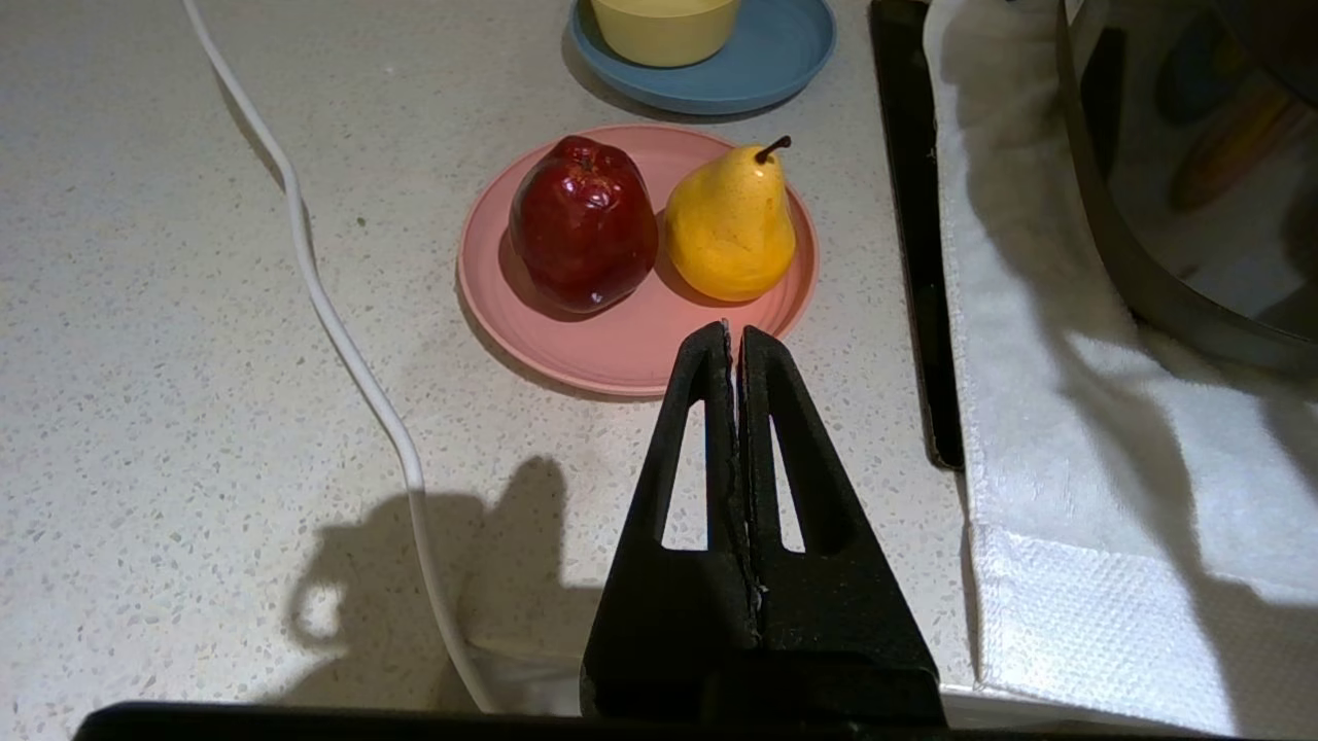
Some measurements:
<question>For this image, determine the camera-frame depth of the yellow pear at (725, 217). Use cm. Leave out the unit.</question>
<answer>33.2</answer>
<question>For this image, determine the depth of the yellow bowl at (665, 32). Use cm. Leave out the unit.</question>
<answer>46.5</answer>
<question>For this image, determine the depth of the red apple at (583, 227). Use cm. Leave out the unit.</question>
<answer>31.3</answer>
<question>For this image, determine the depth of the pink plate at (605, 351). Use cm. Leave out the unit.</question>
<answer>36.1</answer>
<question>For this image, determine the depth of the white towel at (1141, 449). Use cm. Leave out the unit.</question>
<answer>33.7</answer>
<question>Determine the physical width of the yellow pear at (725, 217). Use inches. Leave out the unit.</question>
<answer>2.6</answer>
